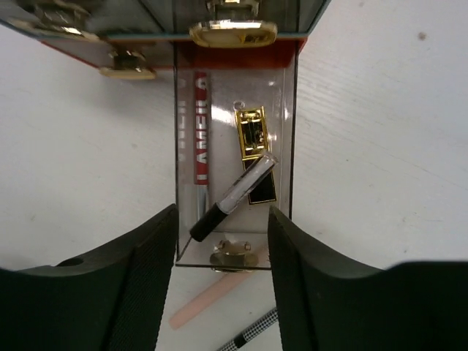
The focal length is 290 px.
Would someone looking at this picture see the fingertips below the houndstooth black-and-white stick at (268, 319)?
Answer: no
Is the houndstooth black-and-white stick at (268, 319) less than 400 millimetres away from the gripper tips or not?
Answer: yes
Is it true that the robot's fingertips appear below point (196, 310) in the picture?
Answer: no
